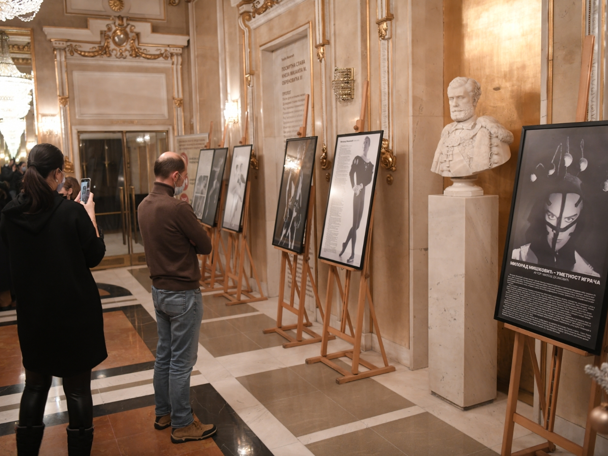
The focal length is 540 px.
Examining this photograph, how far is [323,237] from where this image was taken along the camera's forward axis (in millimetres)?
4528

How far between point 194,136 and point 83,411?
626 centimetres

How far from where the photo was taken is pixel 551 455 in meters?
2.96

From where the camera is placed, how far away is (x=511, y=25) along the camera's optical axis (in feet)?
12.1

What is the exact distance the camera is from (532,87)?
3537mm

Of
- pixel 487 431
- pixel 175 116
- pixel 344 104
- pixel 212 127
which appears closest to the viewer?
pixel 487 431

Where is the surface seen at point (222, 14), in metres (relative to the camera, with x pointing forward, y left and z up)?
(7.55, 1.14, 2.98)

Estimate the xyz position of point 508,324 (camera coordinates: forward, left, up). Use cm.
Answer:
(287, -107, -50)

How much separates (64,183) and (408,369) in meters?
3.18

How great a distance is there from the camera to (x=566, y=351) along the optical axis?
3.06m

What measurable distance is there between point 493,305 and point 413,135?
1386 millimetres

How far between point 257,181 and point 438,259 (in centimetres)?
364

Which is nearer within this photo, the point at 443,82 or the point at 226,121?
the point at 443,82

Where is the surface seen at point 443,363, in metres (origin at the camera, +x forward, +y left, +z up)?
(3.65, -0.93, -0.91)

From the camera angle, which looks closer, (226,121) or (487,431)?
(487,431)

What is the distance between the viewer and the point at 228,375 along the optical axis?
4.23 meters

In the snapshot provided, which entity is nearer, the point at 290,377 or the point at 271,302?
the point at 290,377

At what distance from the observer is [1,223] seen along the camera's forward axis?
2445 mm

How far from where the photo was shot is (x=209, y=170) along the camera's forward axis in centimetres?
750

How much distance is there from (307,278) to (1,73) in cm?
544

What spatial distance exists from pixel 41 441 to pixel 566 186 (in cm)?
285

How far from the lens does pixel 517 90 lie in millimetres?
3647

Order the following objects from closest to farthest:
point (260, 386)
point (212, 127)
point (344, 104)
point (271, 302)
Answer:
point (260, 386), point (344, 104), point (271, 302), point (212, 127)
